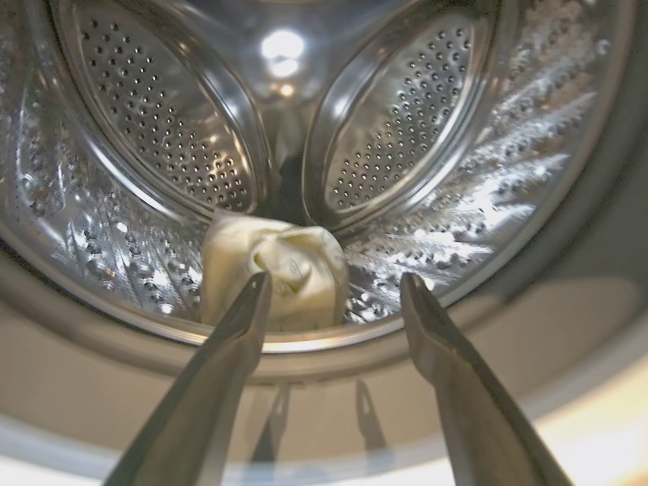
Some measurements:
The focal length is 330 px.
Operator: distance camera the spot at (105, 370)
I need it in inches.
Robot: Looks like 7.3in.
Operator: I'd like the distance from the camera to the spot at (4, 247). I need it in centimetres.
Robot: It's about 17.5cm away.
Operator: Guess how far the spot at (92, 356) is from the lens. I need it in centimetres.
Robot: 18.6cm or so.
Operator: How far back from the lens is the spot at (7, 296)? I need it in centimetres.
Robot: Estimated at 16.7cm.
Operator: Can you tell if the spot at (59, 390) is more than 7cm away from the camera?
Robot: Yes
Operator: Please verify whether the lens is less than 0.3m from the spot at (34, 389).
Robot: Yes
